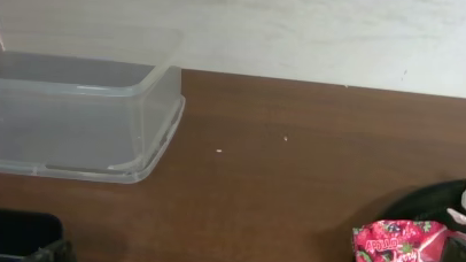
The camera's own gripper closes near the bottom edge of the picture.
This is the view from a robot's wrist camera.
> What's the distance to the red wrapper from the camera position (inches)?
11.8 inches
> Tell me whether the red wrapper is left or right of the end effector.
right
